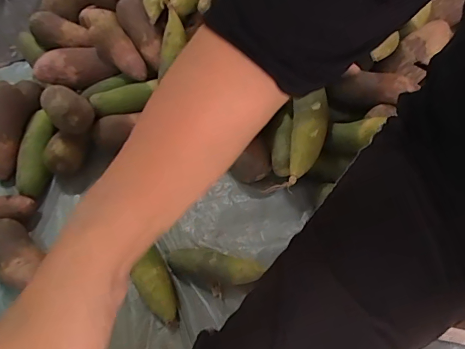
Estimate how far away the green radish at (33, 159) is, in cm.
73.4
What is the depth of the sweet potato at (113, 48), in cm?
78.6
